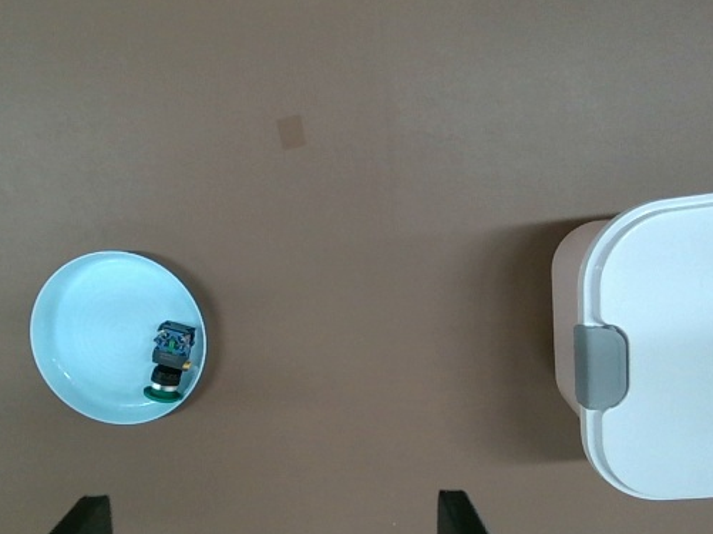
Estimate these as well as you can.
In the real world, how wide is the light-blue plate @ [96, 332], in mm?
185 millimetres.
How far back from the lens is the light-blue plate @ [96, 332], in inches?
23.1 inches.
